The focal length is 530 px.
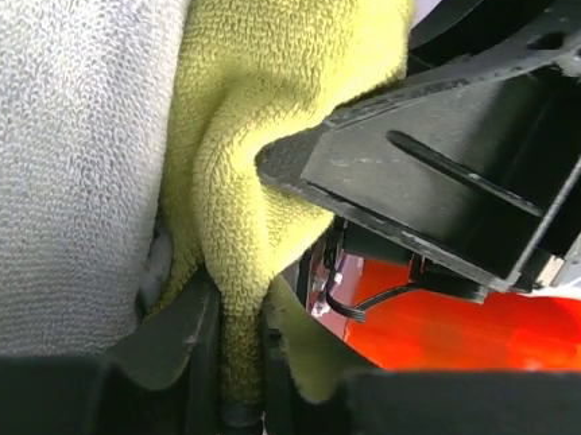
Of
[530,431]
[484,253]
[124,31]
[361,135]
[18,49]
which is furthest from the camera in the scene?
[484,253]

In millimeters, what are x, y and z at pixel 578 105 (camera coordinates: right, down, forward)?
(78, -30, 148)

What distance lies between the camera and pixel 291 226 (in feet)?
0.456

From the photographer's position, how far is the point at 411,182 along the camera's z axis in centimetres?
14.6

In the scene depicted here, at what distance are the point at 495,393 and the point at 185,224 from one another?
110 mm

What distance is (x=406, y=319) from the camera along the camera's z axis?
2.606 feet

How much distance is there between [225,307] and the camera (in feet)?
0.384

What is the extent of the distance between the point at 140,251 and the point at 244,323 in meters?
0.034

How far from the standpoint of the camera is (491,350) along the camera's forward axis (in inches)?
29.18

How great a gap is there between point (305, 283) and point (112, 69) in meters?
0.276

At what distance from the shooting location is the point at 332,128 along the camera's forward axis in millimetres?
131

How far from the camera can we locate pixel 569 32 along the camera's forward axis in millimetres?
138

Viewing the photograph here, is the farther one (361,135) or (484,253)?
(484,253)

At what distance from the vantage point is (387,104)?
0.133 meters

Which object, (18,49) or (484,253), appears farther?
(484,253)

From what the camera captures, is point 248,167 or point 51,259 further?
point 248,167

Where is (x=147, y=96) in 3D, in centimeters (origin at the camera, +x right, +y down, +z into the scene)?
(-3.3, -2.8, 11.9)

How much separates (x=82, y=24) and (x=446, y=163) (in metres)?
0.097

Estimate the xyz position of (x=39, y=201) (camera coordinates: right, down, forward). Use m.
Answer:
(-0.048, -0.003, 0.097)

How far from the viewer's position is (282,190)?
0.445 ft

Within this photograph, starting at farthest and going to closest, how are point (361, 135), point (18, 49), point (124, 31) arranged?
point (361, 135), point (124, 31), point (18, 49)

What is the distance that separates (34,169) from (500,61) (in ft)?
0.378

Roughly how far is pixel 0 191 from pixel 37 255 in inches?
0.63
